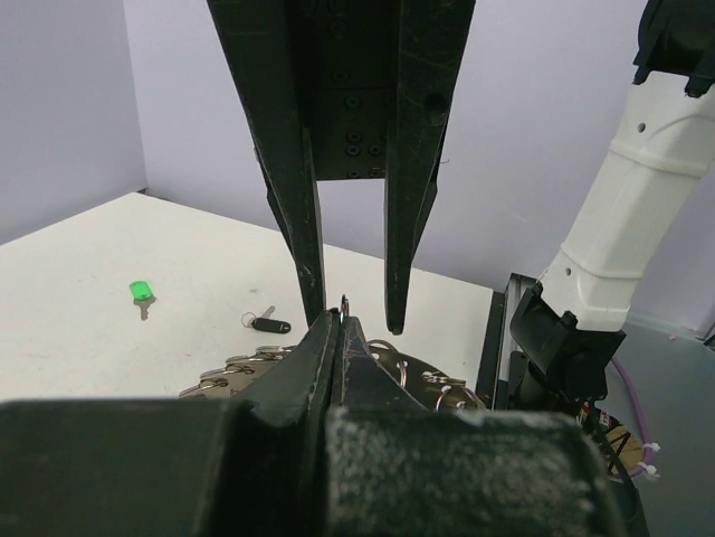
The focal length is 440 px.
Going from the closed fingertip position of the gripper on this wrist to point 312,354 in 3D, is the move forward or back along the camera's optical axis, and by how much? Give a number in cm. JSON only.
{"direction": "back", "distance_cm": 4.5}

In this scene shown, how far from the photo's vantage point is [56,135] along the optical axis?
68.4 cm

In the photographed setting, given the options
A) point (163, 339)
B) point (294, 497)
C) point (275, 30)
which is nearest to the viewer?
point (294, 497)

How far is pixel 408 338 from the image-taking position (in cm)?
56.1

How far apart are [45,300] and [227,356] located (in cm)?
25.5

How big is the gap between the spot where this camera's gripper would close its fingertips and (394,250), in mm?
32

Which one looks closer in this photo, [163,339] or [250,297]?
[163,339]

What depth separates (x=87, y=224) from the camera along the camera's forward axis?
72.1 centimetres

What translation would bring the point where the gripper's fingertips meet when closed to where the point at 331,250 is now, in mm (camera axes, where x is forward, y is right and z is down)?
(585, -35, -56)

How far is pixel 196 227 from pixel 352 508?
78.1cm

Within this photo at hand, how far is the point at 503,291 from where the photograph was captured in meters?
0.736

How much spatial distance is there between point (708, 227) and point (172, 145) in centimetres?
87.7

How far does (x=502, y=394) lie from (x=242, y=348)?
11.80 inches

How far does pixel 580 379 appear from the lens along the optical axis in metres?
0.379

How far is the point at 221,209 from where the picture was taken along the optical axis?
0.859 meters

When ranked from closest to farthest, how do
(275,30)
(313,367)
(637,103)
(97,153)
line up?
(313,367) < (275,30) < (637,103) < (97,153)

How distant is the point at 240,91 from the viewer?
134 mm

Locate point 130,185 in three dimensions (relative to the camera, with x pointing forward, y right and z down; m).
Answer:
(0.854, -0.441, -0.173)

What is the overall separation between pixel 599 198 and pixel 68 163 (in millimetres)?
772

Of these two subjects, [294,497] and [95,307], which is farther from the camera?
[95,307]

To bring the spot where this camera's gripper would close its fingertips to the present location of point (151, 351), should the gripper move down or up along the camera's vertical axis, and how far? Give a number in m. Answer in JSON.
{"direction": "down", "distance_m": 0.071}

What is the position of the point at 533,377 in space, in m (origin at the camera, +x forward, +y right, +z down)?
(0.428, 0.174, 0.102)

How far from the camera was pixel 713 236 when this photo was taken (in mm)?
581

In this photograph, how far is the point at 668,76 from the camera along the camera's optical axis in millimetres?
291

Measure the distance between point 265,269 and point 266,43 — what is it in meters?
0.552

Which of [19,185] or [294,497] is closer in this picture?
[294,497]

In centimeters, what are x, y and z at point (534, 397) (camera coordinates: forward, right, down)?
(43.1, 17.7, 12.2)
